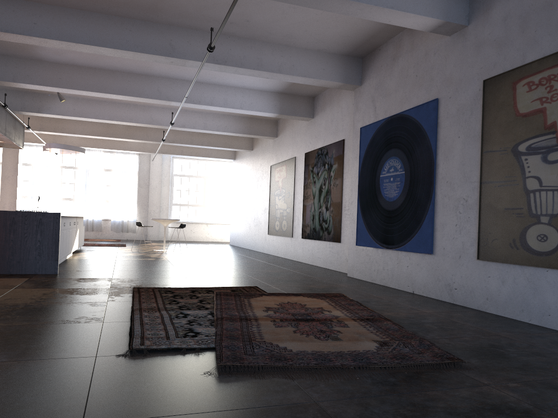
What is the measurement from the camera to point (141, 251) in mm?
13720

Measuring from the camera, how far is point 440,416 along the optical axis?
2355 mm

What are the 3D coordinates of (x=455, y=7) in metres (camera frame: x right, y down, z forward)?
(1.92, -2.61, 5.93)

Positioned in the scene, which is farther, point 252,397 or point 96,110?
point 96,110

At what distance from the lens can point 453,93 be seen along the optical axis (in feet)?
20.4

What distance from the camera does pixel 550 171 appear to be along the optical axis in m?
4.74

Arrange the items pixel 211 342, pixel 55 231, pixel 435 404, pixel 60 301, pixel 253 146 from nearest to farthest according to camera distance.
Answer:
pixel 435 404
pixel 211 342
pixel 60 301
pixel 55 231
pixel 253 146

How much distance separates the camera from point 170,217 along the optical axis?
21704 mm

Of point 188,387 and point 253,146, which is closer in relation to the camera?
point 188,387

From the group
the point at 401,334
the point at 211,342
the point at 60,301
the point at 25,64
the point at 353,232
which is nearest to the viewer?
the point at 211,342

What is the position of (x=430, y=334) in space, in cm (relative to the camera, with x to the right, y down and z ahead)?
(114, 100, 420)

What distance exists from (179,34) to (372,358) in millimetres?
6299

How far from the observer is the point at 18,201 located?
17.2 metres

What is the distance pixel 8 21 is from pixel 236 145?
33.2 ft

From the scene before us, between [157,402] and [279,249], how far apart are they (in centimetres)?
1122

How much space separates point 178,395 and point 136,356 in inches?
32.7

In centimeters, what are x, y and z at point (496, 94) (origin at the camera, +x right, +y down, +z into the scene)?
(223, -141, 547)

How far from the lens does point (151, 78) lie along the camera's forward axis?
1024 centimetres

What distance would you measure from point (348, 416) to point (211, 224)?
2038cm

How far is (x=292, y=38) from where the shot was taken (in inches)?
312

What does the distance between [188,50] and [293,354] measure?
19.4ft

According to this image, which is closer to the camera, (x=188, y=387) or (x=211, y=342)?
(x=188, y=387)

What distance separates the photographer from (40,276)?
7.14m
